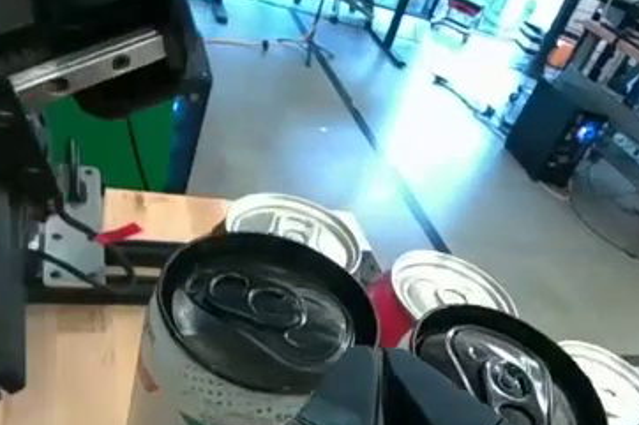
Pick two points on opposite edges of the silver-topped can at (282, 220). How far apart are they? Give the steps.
Actual size: about 5.3 cm
Opposite edges: (231, 203), (358, 246)
Size in the image = sqrt((358 - 231)^2 + (246 - 203)^2) = 134 px
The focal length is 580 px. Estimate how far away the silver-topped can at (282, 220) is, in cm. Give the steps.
Depth = focal length * actual size / size in the image = 580 * 5.3 / 134 = 22.9 cm
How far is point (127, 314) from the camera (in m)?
0.52
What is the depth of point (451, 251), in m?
2.45
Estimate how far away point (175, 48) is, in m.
0.18
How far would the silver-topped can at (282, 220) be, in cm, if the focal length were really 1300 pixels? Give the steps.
Depth = focal length * actual size / size in the image = 1300 * 5.3 / 134 = 51.4 cm
